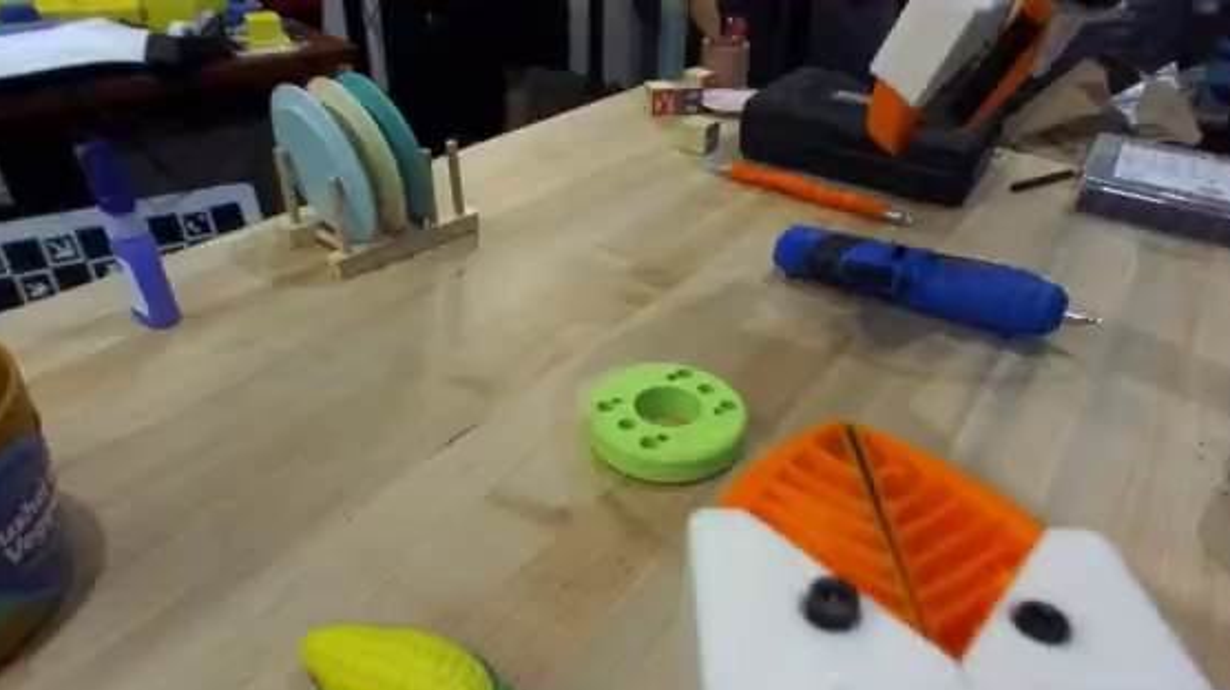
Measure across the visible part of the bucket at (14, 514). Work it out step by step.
True size ≈ 11.7 cm
Edges: (14, 359), (14, 655)
Size in pixels = 655 − 359 = 296 px
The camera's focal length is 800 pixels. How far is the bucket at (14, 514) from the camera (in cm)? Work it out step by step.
Depth = focal length × true size / size in pixels = 800 × 11.7 / 296 = 31.6 cm
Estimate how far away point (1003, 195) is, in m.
0.789
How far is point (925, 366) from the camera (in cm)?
53.4
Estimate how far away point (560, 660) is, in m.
0.337
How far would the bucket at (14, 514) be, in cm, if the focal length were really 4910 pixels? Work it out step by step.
Depth = focal length × true size / size in pixels = 4910 × 11.7 / 296 = 194.1 cm
